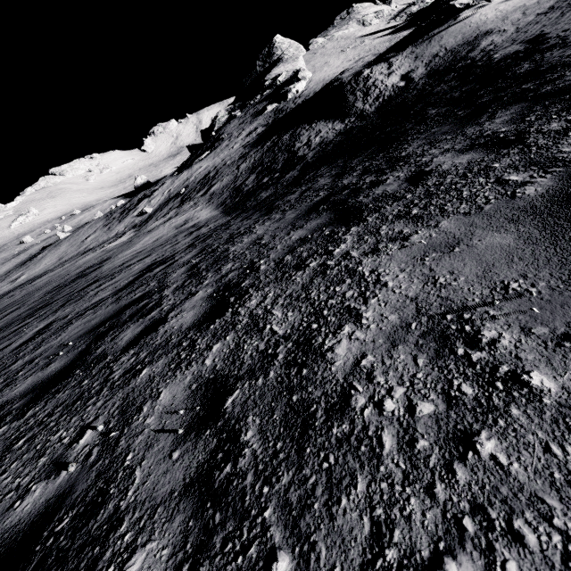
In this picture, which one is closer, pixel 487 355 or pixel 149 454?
pixel 487 355

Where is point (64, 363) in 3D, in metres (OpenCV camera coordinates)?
(-2.88, 1.02, 3.72)

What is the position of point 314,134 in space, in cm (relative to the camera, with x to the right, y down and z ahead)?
(187, -973, 1838)

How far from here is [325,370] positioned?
1575 mm

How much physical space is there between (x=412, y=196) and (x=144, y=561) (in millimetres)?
3763

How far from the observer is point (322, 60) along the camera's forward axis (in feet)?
162

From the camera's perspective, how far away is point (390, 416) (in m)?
1.20

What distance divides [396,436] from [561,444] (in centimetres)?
49

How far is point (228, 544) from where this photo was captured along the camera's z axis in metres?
1.04

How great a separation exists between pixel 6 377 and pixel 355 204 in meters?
5.87

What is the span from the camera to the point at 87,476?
165 cm

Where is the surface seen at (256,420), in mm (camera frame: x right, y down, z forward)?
(-150, 700, 1479)

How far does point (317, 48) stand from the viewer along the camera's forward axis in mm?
58781

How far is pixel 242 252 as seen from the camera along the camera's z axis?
4820 mm

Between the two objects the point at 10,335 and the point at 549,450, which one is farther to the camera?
the point at 10,335

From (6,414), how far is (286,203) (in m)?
6.33

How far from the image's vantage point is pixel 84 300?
25.9 feet

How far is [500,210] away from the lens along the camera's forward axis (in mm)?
2256

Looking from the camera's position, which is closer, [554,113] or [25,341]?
[554,113]

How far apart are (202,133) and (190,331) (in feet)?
224

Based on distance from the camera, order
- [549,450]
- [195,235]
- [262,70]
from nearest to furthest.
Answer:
[549,450] → [195,235] → [262,70]

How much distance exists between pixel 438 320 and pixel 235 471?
1261 millimetres

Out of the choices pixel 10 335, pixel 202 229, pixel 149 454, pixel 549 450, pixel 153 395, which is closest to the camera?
pixel 549 450
